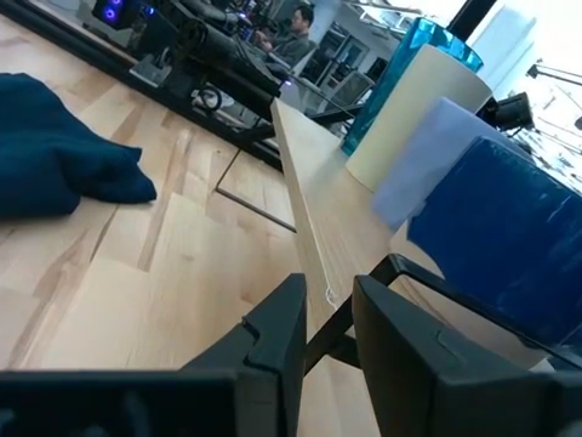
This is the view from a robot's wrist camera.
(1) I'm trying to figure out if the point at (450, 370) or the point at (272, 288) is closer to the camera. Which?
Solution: point at (450, 370)
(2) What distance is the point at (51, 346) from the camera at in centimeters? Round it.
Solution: 25
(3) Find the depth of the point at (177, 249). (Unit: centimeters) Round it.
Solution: 37
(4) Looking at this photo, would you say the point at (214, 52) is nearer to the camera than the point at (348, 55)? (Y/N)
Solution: Y
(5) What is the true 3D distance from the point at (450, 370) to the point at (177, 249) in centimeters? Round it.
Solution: 34
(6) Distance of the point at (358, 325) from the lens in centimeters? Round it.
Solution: 10
